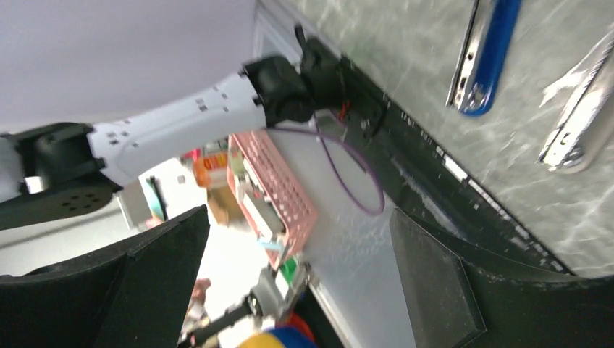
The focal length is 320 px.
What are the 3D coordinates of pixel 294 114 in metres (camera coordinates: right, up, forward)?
(-0.025, 0.077, 0.423)

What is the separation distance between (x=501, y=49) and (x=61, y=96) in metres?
0.702

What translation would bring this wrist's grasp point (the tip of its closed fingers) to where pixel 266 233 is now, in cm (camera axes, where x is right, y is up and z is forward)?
(-9.8, -11.8, 56.3)

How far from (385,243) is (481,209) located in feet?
0.621

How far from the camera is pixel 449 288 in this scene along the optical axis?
86mm

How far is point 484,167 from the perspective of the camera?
332 millimetres

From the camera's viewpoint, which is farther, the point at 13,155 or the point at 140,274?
the point at 13,155

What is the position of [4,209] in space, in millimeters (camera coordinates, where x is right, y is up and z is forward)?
(-300, -36, 303)

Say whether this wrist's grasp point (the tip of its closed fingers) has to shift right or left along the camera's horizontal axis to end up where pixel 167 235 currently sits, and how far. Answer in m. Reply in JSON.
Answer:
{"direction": "left", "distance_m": 0.043}

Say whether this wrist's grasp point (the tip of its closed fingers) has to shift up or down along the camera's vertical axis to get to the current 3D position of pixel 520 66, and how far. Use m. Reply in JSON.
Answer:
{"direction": "up", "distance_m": 0.113}

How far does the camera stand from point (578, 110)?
22.9 cm

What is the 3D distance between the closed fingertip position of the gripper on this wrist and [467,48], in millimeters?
238

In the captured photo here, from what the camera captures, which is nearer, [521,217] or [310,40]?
[521,217]

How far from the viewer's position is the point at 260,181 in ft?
2.194

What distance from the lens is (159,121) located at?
36.2 centimetres

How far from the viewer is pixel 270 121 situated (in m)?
0.415

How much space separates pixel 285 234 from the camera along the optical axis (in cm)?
69.5

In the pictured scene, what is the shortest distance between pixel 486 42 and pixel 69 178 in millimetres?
432

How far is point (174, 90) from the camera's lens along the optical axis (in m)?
0.688

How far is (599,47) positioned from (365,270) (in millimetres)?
460

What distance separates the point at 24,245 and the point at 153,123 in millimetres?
3465

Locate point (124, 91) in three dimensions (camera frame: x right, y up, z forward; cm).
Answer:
(-38.0, 16.3, 63.1)

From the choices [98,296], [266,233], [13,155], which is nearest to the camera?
[98,296]

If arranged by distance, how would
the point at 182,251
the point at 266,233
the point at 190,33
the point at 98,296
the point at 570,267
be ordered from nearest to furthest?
the point at 98,296
the point at 182,251
the point at 570,267
the point at 190,33
the point at 266,233

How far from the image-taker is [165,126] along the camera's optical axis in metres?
0.360

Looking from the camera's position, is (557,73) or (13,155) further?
(13,155)
